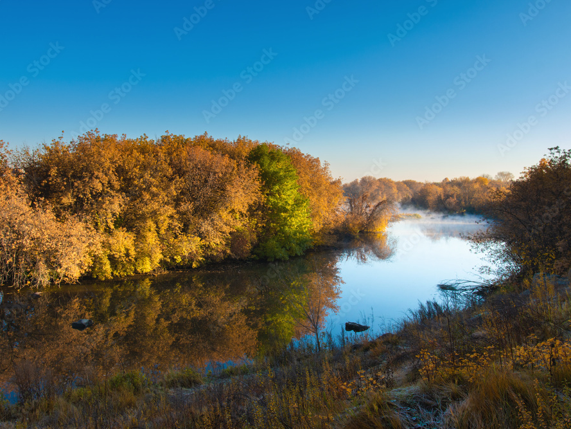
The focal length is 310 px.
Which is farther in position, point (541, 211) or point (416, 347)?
point (541, 211)

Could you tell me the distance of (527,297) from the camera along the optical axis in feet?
27.6

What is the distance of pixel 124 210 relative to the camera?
67.7ft

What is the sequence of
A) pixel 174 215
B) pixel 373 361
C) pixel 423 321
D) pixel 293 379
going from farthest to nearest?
pixel 174 215, pixel 423 321, pixel 373 361, pixel 293 379

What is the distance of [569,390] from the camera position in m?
3.20

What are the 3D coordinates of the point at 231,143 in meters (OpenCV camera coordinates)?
(-5.54, -7.19, 31.02)

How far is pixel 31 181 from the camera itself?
18.6 metres

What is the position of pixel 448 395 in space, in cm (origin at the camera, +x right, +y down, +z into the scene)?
(198, 221, 381)

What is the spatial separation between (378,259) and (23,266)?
2616 cm

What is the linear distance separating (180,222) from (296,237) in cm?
1155

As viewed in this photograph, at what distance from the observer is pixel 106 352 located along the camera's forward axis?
1054 cm

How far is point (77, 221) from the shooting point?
17841mm

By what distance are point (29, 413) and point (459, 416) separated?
27.1 ft

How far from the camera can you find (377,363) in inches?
304

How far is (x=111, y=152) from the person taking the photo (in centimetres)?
2001

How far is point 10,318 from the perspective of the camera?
43.7 feet

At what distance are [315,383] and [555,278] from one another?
1077cm

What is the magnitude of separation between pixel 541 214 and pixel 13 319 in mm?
23232

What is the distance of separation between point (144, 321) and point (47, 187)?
12.5m

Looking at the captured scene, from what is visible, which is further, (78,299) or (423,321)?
(78,299)

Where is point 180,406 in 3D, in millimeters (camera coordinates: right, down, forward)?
(-1933, 3520, 5578)

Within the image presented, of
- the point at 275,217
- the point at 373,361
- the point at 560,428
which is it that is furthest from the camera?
the point at 275,217

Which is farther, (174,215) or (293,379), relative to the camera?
(174,215)
